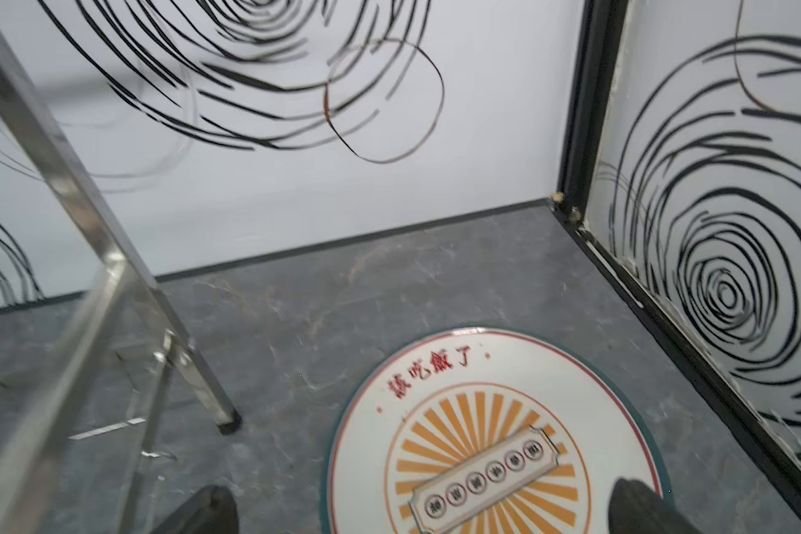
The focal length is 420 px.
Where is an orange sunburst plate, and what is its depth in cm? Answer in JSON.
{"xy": [482, 462], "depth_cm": 26.5}
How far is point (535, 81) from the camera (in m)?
0.44
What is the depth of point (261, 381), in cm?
33.4
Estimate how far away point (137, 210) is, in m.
0.44
